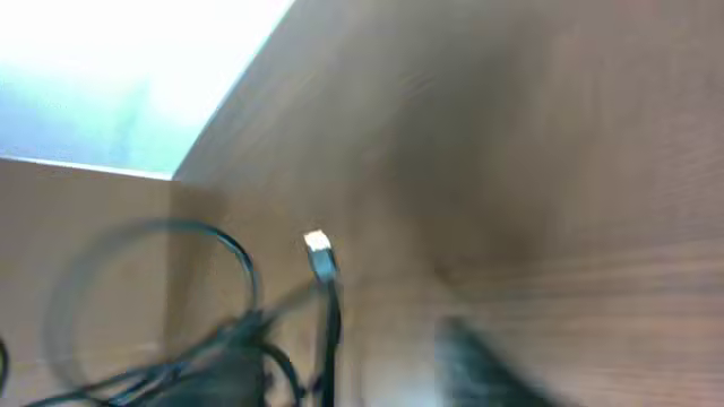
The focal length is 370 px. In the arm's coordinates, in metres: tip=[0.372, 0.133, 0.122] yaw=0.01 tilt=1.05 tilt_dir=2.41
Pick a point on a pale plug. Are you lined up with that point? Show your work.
Pale plug: pixel (319, 254)
Going straight down, the gripper lands at: (578, 310)
Error right in the picture ≈ -0.231 m
Error up in the picture ≈ 0.036 m
Picture right, in the arm's axes = (cos(yaw), sin(yaw)) = (cos(0.01), sin(0.01)) = (1.000, 0.010)
Picture up, in the arm's axes = (-sin(yaw), cos(yaw)) = (-0.010, 1.000)
Move = error right × picture right + error up × picture up = -0.231 × (1.000, 0.010) + 0.036 × (-0.010, 1.000) = (-0.231, 0.034) m
Target = tip + move = (0.372, 0.133) + (-0.231, 0.034) = (0.141, 0.167) m
Distance to move = √((-0.231)² + 0.034²) = 0.233 m
Lined up (within 0.02 m)? 0.233 ≥ 0.02, so no
